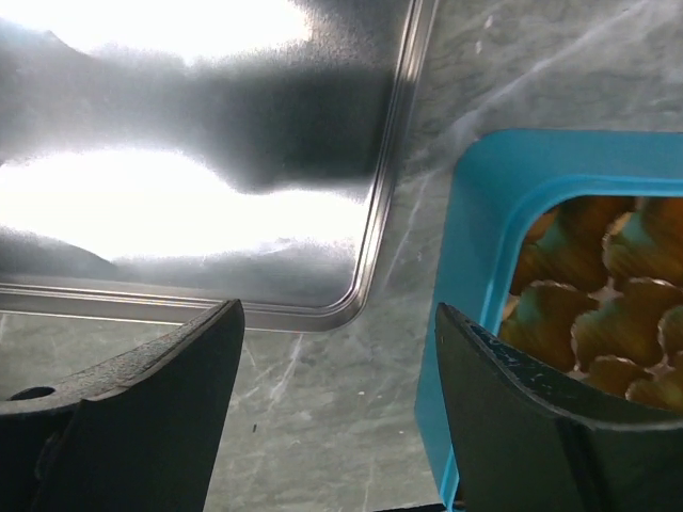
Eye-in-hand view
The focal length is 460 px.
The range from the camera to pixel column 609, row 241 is 7 inches.
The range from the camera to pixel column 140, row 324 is 9 inches.
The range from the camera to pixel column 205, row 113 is 7 inches.
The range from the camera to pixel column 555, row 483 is 2 inches.
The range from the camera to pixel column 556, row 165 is 6 inches.
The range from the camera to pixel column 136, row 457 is 3 inches.
